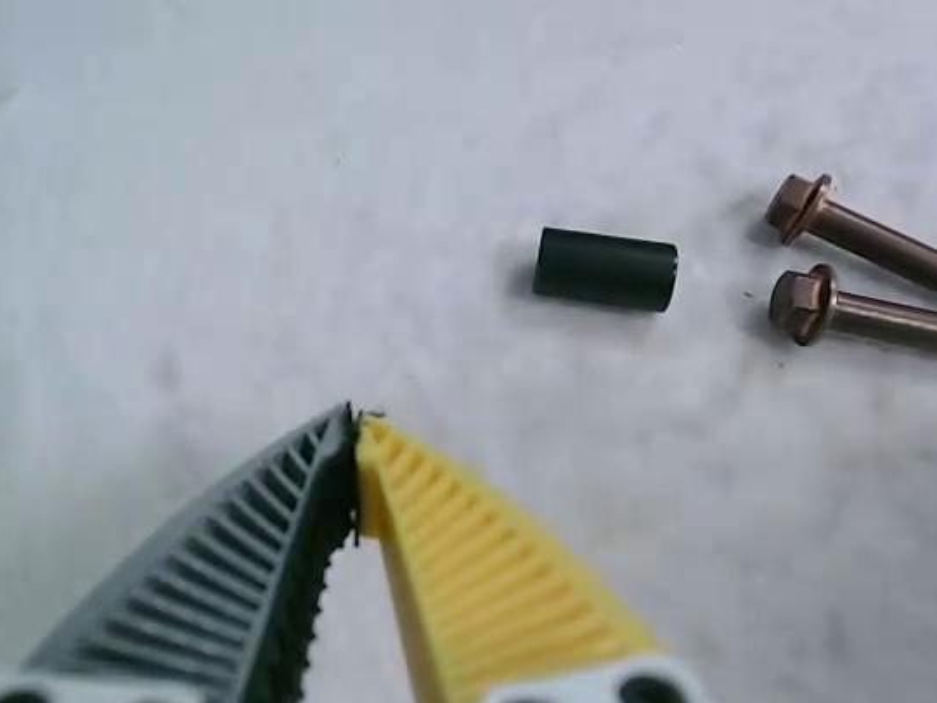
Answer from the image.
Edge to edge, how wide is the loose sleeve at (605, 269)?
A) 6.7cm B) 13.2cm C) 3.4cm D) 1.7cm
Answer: D
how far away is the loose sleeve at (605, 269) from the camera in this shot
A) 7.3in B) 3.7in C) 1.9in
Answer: A
